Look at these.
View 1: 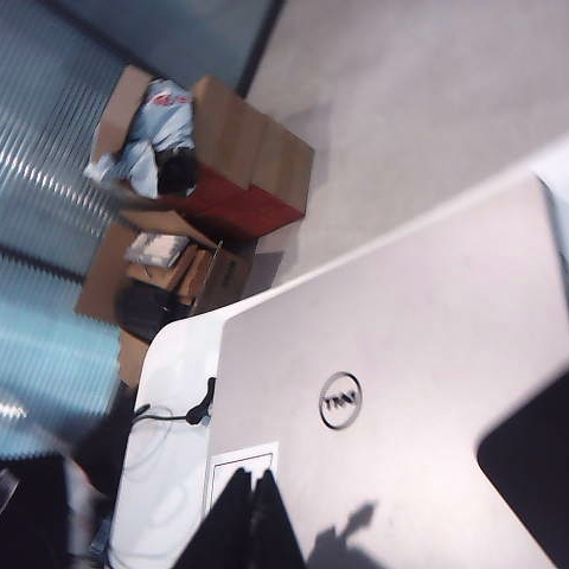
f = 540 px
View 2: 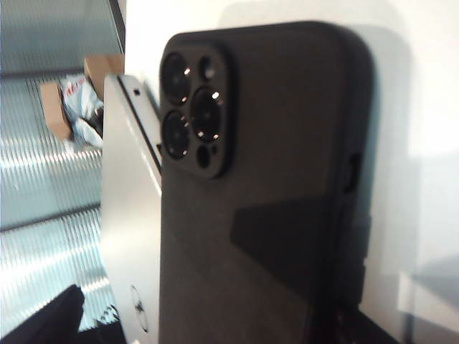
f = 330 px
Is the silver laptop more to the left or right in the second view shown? left
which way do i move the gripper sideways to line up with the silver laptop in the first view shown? right
